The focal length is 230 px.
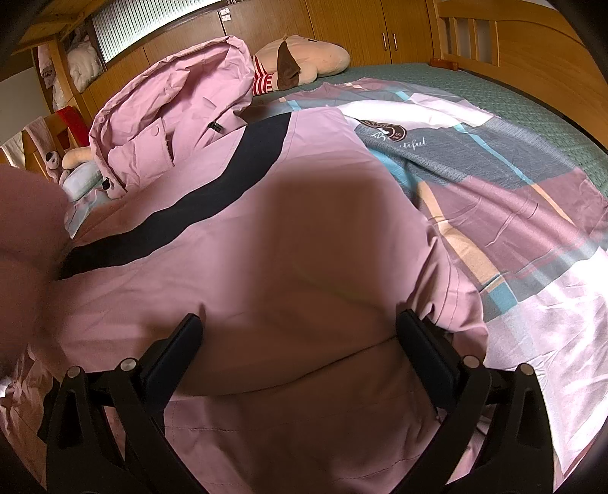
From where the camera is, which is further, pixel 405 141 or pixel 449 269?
pixel 405 141

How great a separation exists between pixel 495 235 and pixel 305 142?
16.7cm

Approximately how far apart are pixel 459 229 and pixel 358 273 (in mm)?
105

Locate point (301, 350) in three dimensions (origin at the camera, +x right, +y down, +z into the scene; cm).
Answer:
(0.0, 4.4, 9.5)

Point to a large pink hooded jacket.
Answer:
(304,247)

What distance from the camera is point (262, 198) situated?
14.1 cm

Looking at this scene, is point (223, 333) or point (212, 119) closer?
point (223, 333)

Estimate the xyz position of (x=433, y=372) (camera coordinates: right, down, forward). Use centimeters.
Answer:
(4.7, 4.4, 6.5)

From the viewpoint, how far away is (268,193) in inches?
5.58

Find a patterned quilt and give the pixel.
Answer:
(512, 198)

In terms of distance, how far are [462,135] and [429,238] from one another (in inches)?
10.36

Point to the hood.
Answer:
[171,102]

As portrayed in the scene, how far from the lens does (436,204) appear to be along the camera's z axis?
161 millimetres

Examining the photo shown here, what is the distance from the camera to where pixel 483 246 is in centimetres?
13.4

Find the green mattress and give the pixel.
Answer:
(520,108)

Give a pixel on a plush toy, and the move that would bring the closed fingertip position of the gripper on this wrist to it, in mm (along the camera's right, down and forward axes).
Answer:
[300,57], offset (-6, -693, 479)

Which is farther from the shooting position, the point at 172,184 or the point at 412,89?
the point at 412,89

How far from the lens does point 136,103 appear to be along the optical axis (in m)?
0.304

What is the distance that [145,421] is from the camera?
3.8 centimetres

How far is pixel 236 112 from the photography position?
0.940ft

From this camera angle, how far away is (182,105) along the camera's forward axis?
38.2 centimetres

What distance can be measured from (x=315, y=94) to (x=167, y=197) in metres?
0.463
